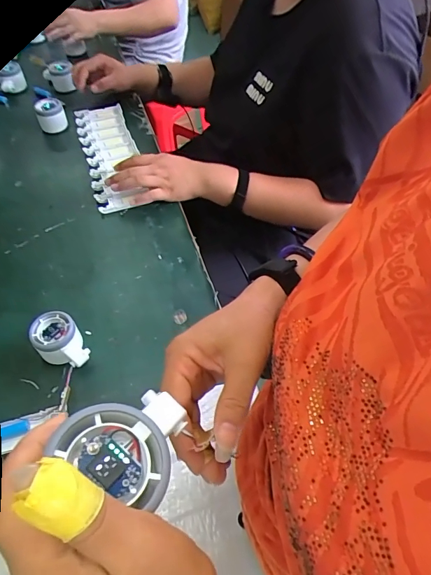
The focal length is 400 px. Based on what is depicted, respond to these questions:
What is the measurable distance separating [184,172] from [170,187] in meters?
0.04

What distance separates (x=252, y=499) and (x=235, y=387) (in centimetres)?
13.7

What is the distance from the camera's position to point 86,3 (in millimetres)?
1156

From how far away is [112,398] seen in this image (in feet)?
1.73

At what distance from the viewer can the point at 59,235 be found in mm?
700

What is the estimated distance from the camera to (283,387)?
230 mm

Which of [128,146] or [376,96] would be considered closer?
[376,96]

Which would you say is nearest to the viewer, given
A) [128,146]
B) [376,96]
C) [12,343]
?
[12,343]

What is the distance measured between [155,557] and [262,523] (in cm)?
19.3

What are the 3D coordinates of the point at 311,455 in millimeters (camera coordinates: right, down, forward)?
(51, 88, 209)

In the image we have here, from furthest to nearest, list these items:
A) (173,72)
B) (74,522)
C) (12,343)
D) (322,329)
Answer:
(173,72), (12,343), (322,329), (74,522)

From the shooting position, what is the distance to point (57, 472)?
0.15m

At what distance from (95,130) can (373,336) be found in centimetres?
82.2

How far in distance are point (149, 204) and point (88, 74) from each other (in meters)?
0.36

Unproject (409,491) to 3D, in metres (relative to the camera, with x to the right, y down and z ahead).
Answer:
(0.082, 0.086, 0.167)

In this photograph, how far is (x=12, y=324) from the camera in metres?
0.59

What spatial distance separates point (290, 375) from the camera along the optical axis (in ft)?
0.75

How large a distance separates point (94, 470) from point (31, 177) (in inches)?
28.97

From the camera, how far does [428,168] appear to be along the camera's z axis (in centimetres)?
22.8

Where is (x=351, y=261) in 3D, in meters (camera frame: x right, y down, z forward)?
(0.083, -0.016, 0.243)

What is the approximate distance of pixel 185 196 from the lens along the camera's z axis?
2.411 ft

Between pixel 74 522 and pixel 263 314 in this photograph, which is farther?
pixel 263 314

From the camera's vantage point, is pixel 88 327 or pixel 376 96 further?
pixel 376 96
